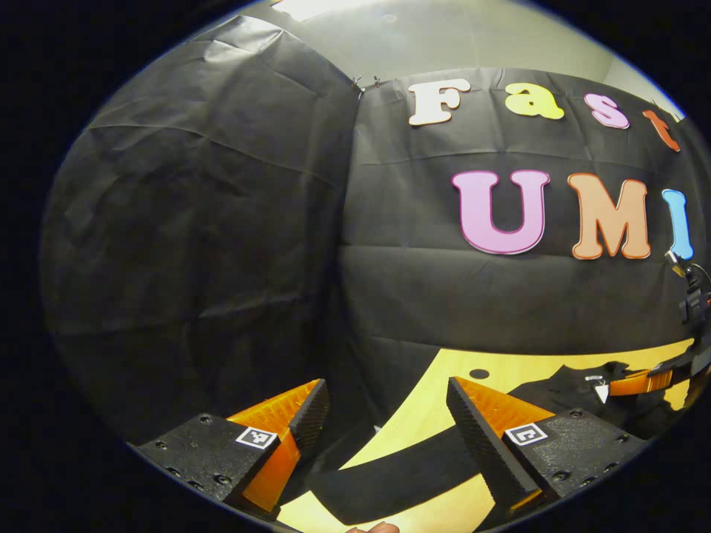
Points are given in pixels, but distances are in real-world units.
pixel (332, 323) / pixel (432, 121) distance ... 960 mm
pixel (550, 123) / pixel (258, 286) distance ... 1065 mm
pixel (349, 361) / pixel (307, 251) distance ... 536 mm
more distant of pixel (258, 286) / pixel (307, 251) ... pixel (307, 251)
